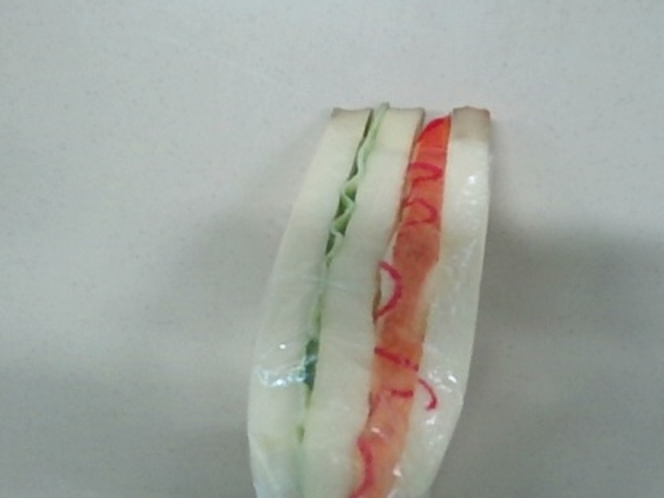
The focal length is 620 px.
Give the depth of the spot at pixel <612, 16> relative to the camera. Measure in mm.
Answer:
About 174 millimetres
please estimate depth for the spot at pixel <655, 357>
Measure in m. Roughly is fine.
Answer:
About 0.19 metres
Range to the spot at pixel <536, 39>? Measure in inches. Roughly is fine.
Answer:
About 7 inches
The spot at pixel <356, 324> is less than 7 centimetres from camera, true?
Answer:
No
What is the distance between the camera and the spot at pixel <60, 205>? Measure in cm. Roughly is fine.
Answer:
About 21 centimetres
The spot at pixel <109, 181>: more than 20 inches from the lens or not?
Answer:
No
